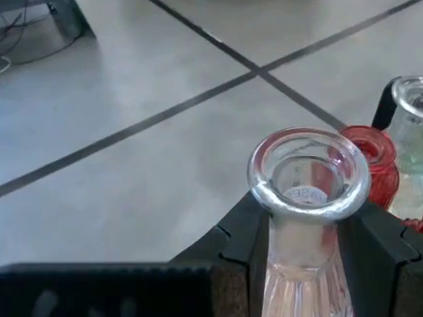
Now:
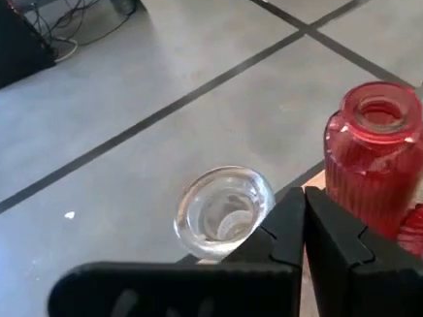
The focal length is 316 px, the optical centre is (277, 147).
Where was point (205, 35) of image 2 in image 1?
[157, 67]
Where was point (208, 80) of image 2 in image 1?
[157, 112]
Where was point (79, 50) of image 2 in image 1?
[11, 69]
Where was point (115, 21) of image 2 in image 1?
[59, 44]
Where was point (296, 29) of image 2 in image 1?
[248, 70]
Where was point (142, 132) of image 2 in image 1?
[79, 161]
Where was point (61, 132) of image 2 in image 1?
out of view
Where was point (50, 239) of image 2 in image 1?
out of view
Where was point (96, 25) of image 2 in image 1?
[35, 45]
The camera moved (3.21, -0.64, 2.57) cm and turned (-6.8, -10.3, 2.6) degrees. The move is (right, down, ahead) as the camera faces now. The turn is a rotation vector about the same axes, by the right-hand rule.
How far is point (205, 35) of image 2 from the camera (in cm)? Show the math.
Same point in image 1: (157, 67)
Lens distortion: small
With the camera's turn undone = (157, 67) rotated by (6.8, 10.3, -2.6) degrees = (211, 35)
Disparity in x = 211 - 205 = 6 px, too small to triangulate
Depth by eye ≈ 215.2 cm
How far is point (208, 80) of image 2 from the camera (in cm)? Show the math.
Same point in image 1: (157, 112)
Lens distortion: small
With the camera's turn undone = (157, 112) rotated by (6.8, 10.3, -2.6) degrees = (215, 80)
Disparity in x = 215 - 208 = 7 px, too small to triangulate
Depth by eye ≈ 184.9 cm
